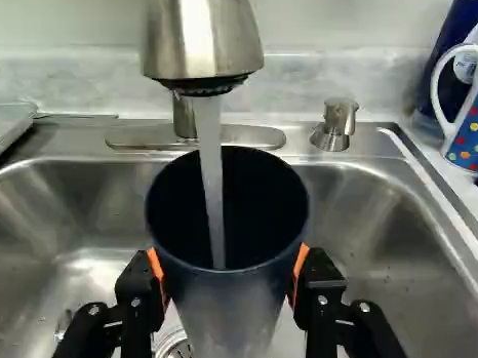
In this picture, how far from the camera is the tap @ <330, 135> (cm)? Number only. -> 32.8
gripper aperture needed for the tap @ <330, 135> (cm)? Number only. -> 4.2
